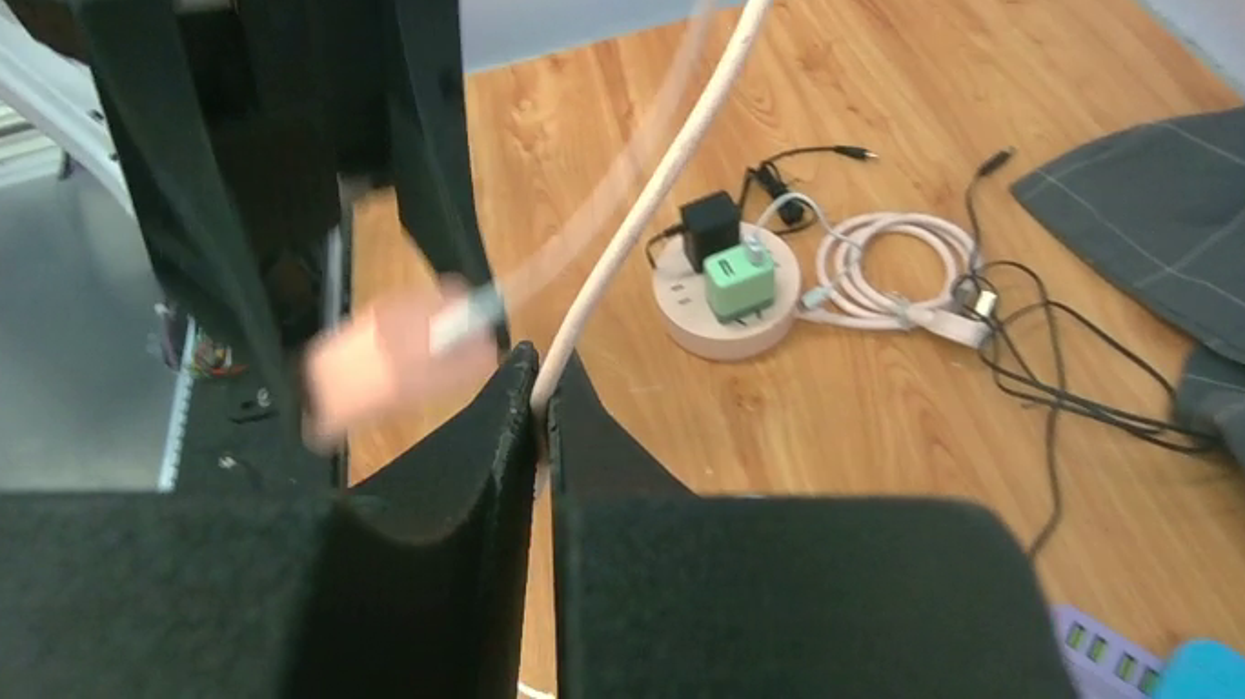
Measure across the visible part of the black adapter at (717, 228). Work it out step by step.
True size ≈ 3.9 cm
Edge pixels: (683, 240), (740, 221)
Apparent size = √((740 - 683)² + (240 - 221)²) = 60 px
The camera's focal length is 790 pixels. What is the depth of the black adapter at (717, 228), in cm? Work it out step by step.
Distance from the camera = focal length · true size / apparent size = 790 · 3.9 / 60 = 51.4 cm
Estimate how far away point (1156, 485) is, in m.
0.436
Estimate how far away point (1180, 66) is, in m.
0.618
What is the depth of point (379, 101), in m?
0.246
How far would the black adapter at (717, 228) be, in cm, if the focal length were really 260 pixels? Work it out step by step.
Distance from the camera = focal length · true size / apparent size = 260 · 3.9 / 60 = 16.9 cm
